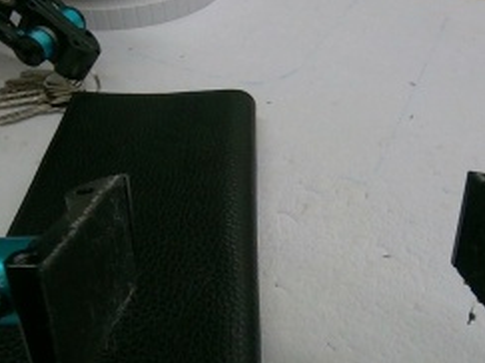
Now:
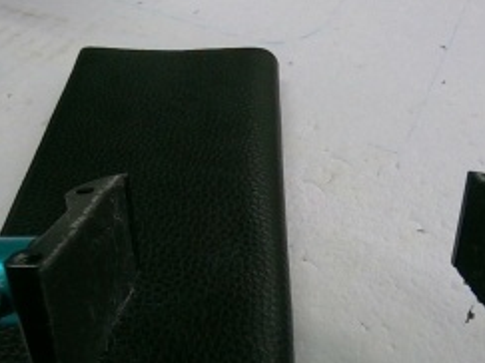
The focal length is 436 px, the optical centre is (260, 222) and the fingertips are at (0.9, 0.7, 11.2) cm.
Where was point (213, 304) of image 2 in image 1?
[186, 327]
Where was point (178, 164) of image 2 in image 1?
[158, 199]
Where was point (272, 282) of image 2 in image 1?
[241, 305]
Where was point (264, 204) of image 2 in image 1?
[236, 234]
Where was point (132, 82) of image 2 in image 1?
[119, 124]
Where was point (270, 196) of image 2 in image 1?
[242, 226]
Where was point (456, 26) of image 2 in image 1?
[424, 65]
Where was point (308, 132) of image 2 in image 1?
[283, 166]
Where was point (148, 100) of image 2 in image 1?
[133, 140]
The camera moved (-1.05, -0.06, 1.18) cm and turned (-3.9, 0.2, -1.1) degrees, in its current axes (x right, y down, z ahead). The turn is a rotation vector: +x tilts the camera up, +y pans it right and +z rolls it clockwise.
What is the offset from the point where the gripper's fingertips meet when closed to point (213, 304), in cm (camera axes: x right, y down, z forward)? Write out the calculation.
In image 1: (186, 327)
Lens distortion: small
With the camera's turn undone = (186, 327) rotated by (3.9, -0.2, 1.1) degrees = (184, 295)
Parallax in x = 184 − 213 = -29 px
Pixels from centre = 184 − 260 = -76 px
Depth = (focal length × move right − pixels from centre × move ahead) / parallax = (436 × (-1.05) − (-76) × 1.18) / (-29) = (-457.8 − (-89.68)) / (-29) = -368.12 / (-29) = 12.7 cm
Right of the camera = (x − centre x) × depth / focal length = (213 − 260) × 12.7 / 436 = -1.4 cm
Down from the camera = (y − centre y) × depth / focal length = (304 − 222) × 12.7 / 436 = 2.4 cm
Offset = (right, down, depth) − fingertips = (-1.4, 2.4, 12.7) − (0.9, 0.7, 11.2) = (-2.3, 1.7, 1.5) cm
Between the fingers? no
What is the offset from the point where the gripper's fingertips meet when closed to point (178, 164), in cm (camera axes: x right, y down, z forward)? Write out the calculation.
In image 1: (158, 199)
Lens distortion: small
With the camera's turn undone = (158, 199) rotated by (3.9, -0.2, 1.1) degrees = (157, 167)
Parallax in x = 157 − 178 = -21 px
Pixels from centre = 157 − 260 = -103 px
Depth = (focal length × move right − pixels from centre × move ahead) / parallax = (436 × (-1.05) − (-103) × 1.18) / (-21) = (-457.8 − (-121.54)) / (-21) = -336.26 / (-21) = 16.0 cm
Right of the camera = (x − centre x) × depth / focal length = (178 − 260) × 16.0 / 436 = -3.0 cm
Down from the camera = (y − centre y) × depth / focal length = (164 − 222) × 16.0 / 436 = -2.1 cm
Offset = (right, down, depth) − fingertips = (-3.0, -2.1, 16.0) − (0.9, 0.7, 11.2) = (-3.9, -2.8, 4.8) cm
Between the fingers? no
